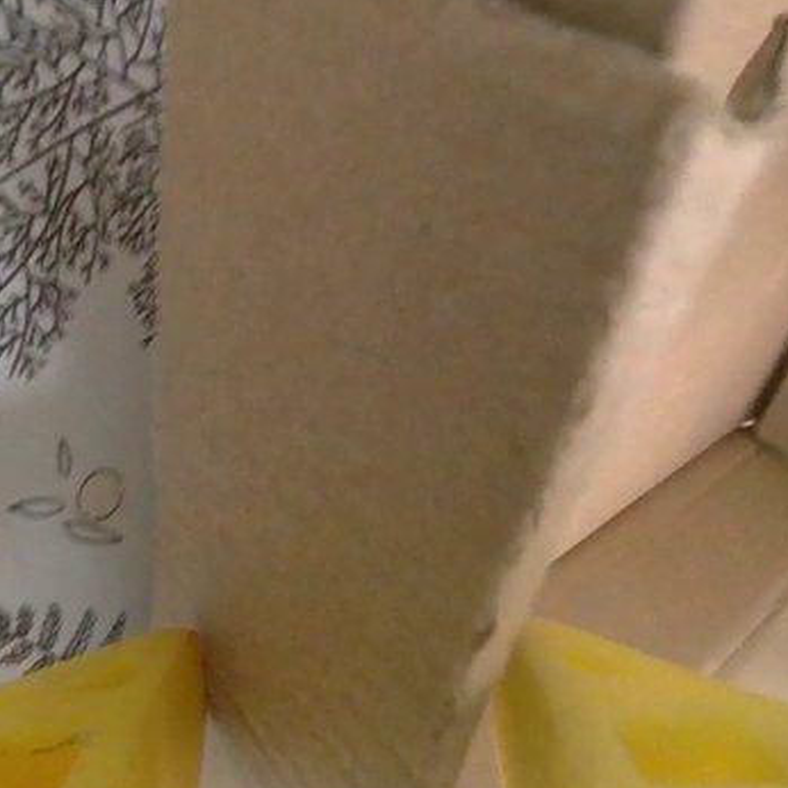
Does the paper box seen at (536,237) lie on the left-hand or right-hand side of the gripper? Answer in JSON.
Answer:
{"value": "right"}
